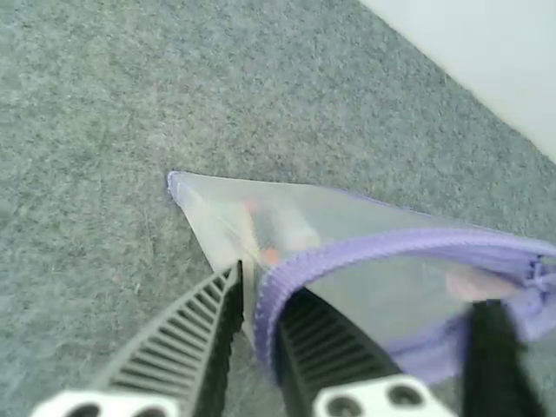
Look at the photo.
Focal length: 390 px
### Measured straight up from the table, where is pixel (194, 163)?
0.0 centimetres

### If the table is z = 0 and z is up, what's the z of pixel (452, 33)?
4.0 centimetres

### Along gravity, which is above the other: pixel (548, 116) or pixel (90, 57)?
pixel (548, 116)

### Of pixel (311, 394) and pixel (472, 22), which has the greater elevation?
pixel (311, 394)

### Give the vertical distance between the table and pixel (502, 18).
8.5 centimetres

